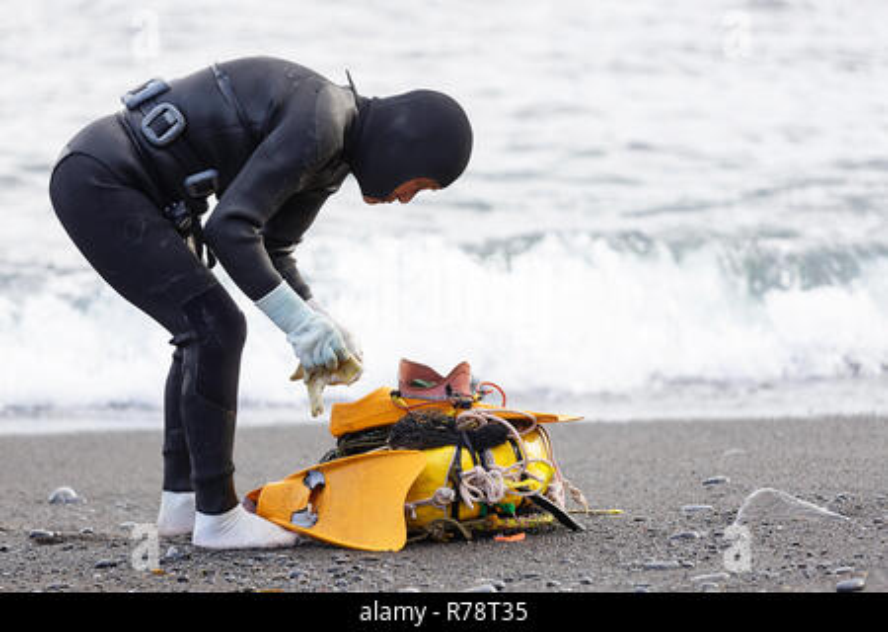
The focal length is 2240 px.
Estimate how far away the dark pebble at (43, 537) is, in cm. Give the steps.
Opposite edges: (28, 536), (61, 538)
Actual size ~ 13.1 cm
Size in the image = sqrt((61 - 28)**2 + (538 - 536)**2) = 33 px
Depth = focal length * actual size / size in the image = 2240 * 13.1 / 33 = 889.2 cm
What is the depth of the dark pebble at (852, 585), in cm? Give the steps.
Opposite edges: (836, 584), (865, 584)
Actual size ~ 7.9 cm
Size in the image = 865 - 836 = 29 px
Depth = focal length * actual size / size in the image = 2240 * 7.9 / 29 = 610.2 cm
